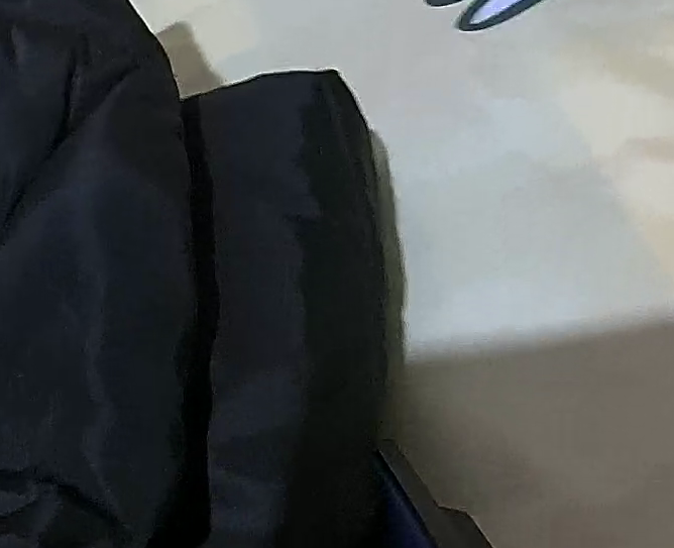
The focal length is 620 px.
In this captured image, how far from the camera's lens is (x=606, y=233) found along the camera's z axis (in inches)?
5.32

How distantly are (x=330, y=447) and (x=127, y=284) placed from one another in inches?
1.66

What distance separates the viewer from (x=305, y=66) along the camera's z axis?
199mm

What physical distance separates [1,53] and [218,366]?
8.3 centimetres

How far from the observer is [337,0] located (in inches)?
8.49

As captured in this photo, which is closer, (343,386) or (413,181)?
(343,386)

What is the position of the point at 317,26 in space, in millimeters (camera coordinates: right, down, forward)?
(-3, -87, 210)

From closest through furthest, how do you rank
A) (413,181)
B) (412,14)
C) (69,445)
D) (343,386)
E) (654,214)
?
1. (69,445)
2. (343,386)
3. (654,214)
4. (413,181)
5. (412,14)

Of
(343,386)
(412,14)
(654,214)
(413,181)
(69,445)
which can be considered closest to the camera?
(69,445)

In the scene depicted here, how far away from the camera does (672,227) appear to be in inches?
5.17

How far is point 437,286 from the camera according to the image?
13.9 centimetres

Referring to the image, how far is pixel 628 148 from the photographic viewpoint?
0.477ft

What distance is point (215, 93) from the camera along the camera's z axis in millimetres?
137

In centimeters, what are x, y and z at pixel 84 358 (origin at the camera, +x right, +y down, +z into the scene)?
(-3.8, 1.3, 8.8)

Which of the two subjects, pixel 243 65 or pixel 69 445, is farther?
pixel 243 65

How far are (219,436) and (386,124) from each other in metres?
0.108

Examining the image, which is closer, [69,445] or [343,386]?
[69,445]

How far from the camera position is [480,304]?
0.440 feet

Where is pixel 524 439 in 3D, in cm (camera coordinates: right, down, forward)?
(3.9, 3.1, 11.7)

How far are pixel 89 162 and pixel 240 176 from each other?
0.031 meters

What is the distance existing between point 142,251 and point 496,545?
84 millimetres

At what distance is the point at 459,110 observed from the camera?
0.546 feet
